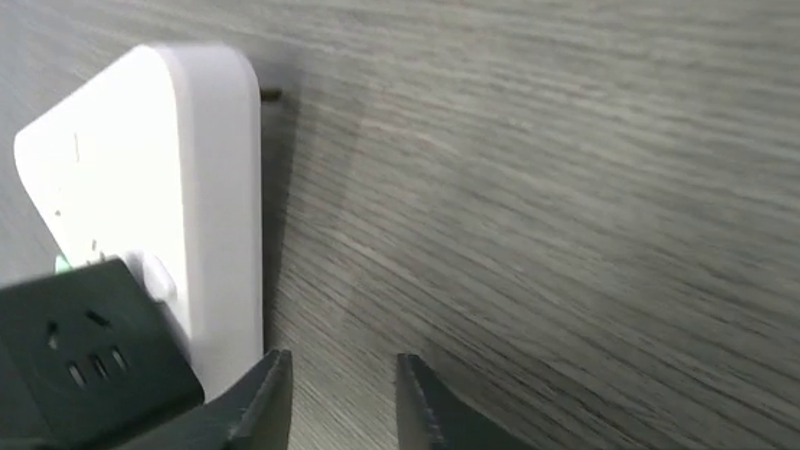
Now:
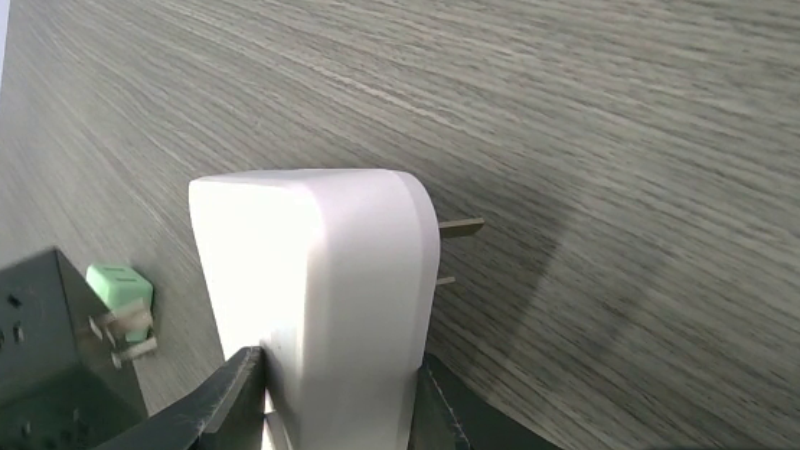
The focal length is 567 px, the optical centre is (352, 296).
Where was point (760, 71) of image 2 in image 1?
out of view
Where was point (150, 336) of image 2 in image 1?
hidden
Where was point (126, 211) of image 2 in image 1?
hidden
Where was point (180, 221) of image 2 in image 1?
hidden
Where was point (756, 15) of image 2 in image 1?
out of view
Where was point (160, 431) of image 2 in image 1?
on the gripper
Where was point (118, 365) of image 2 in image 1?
hidden
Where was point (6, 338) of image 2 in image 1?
moved
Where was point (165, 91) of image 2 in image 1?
hidden
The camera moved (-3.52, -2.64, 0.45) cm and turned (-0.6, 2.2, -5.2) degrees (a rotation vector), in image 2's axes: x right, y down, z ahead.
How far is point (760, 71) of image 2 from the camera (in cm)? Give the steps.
Match in image 1: out of view, so can't triangulate
Estimated depth: about 11.1 cm
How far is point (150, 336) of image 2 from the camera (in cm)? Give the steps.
Match in image 1: hidden, so can't triangulate
Estimated depth: about 31.8 cm
